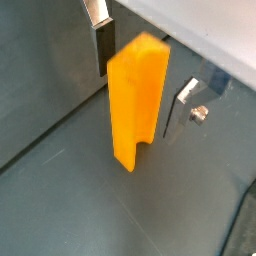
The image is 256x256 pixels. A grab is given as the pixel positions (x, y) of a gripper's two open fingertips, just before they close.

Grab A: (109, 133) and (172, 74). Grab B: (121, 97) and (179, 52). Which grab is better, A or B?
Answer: A

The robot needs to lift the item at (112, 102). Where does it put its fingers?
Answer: [[99, 105], [168, 77]]

